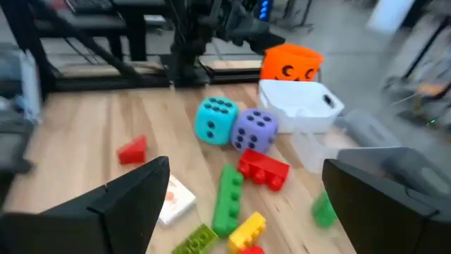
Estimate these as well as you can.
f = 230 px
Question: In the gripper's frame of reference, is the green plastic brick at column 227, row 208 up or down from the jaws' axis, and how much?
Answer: The TCP, moving up or down in the tool frame to center on the green plastic brick at column 227, row 208, needs to go 19.4 cm down.

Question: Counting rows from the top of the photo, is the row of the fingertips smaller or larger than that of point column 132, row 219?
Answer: The row number is smaller for the fingertips.

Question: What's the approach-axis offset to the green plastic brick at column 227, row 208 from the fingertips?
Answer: The green plastic brick at column 227, row 208: 20.2 cm.

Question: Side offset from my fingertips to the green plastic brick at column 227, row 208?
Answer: 0.7 cm to the left to line up with the green plastic brick at column 227, row 208.

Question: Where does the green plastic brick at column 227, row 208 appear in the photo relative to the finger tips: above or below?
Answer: The green plastic brick at column 227, row 208 appears below the finger tips in the photo.

